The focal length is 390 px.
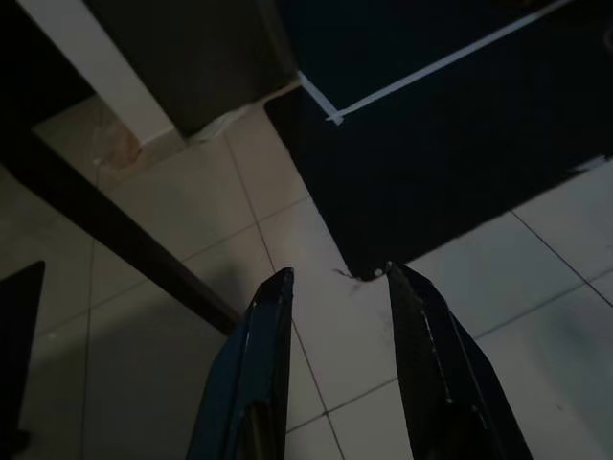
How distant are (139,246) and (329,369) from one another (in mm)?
406

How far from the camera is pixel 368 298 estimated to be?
80.0 centimetres

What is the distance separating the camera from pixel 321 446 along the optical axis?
65.8 cm

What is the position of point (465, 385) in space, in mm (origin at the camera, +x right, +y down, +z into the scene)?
(27, 27, 67)

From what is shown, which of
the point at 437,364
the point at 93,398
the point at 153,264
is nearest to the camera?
the point at 437,364

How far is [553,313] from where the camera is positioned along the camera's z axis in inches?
26.25

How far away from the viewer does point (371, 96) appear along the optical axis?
3.990ft

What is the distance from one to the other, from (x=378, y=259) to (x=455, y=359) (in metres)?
0.789

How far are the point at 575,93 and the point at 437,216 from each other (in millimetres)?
480

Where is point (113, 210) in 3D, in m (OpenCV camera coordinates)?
(-0.272, -0.026, 0.539)

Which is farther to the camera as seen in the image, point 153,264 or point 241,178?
point 241,178

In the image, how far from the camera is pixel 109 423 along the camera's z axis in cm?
81.2

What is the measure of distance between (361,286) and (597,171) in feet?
1.819

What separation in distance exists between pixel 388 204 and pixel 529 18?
810mm

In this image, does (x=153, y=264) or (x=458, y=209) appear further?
(x=458, y=209)

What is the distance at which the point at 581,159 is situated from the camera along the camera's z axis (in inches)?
33.38

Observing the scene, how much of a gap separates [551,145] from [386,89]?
510 mm

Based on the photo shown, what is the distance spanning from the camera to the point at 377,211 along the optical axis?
36.51 inches

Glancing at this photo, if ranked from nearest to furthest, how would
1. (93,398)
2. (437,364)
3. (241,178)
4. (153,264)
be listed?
(437,364) < (153,264) < (93,398) < (241,178)

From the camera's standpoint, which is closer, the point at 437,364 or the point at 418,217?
the point at 437,364

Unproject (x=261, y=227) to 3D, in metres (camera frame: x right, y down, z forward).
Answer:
(-0.124, -0.005, 1.018)

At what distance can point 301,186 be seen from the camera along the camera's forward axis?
3.499 ft

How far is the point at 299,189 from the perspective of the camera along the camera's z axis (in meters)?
1.061
